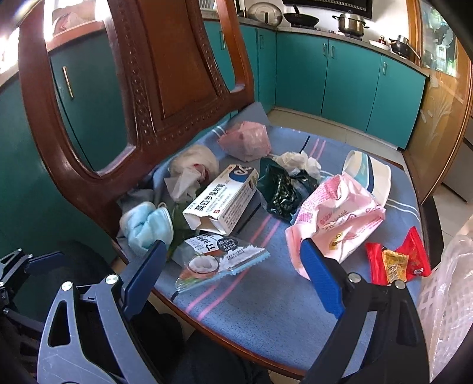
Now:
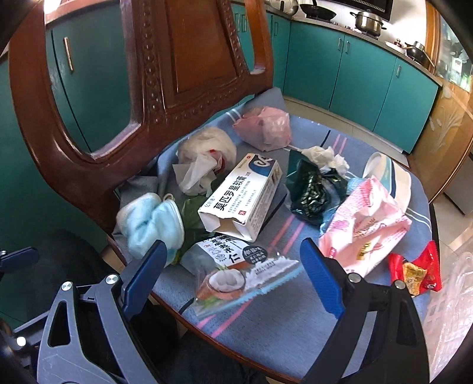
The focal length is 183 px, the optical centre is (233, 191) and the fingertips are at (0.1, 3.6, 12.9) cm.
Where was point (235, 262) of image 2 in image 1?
[210, 250]
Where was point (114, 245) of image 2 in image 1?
[117, 248]
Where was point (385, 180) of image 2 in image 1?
[362, 176]
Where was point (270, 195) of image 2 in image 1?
[247, 198]
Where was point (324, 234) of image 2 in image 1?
[291, 226]
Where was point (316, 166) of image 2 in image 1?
[283, 169]
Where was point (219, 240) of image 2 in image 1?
[202, 236]
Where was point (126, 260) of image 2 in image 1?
[128, 260]
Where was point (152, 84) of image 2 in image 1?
[142, 113]
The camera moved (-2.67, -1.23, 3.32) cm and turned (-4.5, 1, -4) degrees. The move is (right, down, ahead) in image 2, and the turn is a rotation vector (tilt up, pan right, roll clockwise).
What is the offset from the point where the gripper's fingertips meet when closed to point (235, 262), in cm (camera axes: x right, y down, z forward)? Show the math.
Same point in image 1: (210, 250)
Lens distortion: small
With the camera's turn undone = (210, 250) rotated by (4.5, -1, 4) degrees = (204, 233)
Shift in x = 204 - 235 = -31 px
Pixels from centre = 204 - 233 = -29 px
Depth = (focal length × move right - pixels from centre × move ahead) / shift = (183 × (-2.67) - (-29) × 3.32) / (-31) = (-488.61 - (-96.28)) / (-31) = -392.33 / (-31) = 12.7 cm
Right of the camera ≈ 0.1 cm
Down from the camera ≈ 5.2 cm
Offset = (right, down, depth) - fingertips = (0.1, 5.2, 12.7) - (0.1, 3.6, 12.9) = (0.0, 1.6, -0.2) cm
If I closed now, would that point be between the fingertips? maybe
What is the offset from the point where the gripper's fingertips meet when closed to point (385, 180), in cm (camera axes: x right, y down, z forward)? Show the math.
Same point in image 1: (362, 176)
Lens distortion: too large to triangulate
Estimated depth ≈ 19.4 cm
Right of the camera ≈ 21.8 cm
Down from the camera ≈ -1.5 cm
Offset = (right, down, depth) - fingertips = (21.8, -1.5, 19.4) - (0.1, 3.6, 12.9) = (21.7, -5.1, 6.5) cm
If I closed now, would that point be between the fingertips? no
